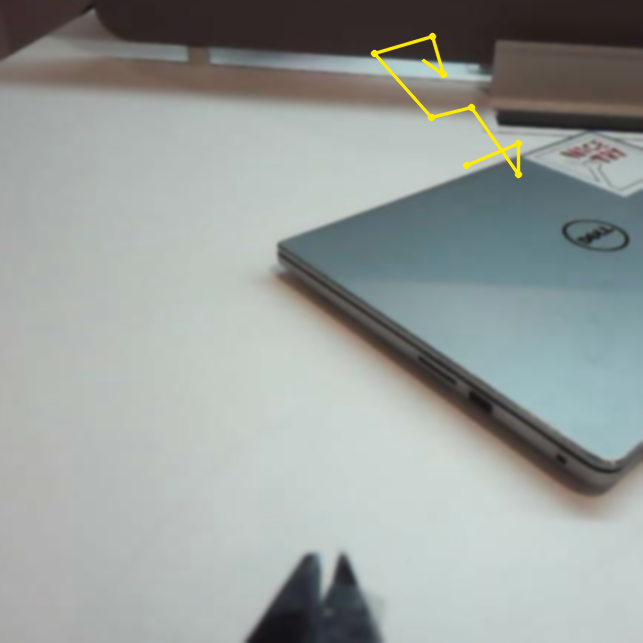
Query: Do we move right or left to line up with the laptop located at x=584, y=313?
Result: right
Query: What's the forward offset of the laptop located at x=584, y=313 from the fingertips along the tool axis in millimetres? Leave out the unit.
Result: 236
